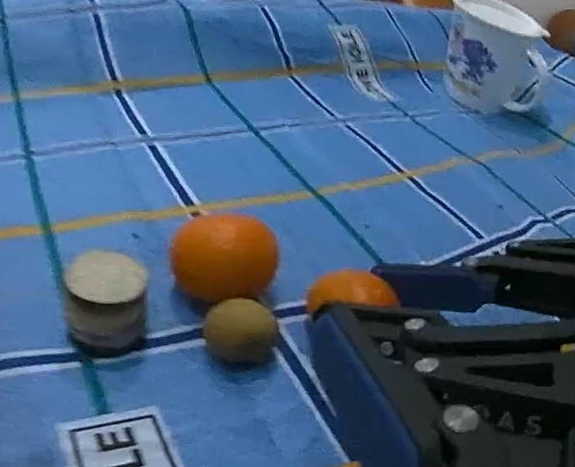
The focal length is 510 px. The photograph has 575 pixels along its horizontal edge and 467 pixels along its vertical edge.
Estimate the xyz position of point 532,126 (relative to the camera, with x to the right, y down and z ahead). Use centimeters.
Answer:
(25.2, -9.5, 46.0)

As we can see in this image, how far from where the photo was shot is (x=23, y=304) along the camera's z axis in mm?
193

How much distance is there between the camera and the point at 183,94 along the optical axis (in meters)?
0.373

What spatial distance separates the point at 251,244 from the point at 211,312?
0.033 m

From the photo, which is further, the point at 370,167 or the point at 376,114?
the point at 376,114

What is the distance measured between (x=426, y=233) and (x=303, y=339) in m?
0.116

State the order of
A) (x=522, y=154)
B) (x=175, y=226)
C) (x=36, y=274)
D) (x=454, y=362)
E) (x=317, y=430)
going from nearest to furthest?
(x=454, y=362), (x=317, y=430), (x=36, y=274), (x=175, y=226), (x=522, y=154)

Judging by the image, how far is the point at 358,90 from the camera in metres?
0.445

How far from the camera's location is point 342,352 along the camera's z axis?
0.107 m

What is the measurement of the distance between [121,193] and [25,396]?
135 mm

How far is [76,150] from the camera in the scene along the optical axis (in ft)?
0.957

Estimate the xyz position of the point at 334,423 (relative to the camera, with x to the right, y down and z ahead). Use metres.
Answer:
(0.021, 0.071, 0.183)

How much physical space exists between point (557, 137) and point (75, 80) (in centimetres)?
44.8

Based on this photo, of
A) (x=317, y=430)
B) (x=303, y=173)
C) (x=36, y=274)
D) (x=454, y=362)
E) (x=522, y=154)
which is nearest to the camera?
(x=454, y=362)

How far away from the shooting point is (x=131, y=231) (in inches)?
9.60

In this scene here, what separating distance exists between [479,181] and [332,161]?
4.39 inches

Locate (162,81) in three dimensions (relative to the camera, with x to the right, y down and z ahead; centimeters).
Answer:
(-9.6, -11.9, 37.6)

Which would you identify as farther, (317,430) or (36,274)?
(36,274)

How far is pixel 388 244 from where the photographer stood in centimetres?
27.8

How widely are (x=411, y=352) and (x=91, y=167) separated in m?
0.214

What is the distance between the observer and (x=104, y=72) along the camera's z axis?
35.8 cm

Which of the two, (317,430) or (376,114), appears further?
(376,114)

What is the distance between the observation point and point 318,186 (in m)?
0.309
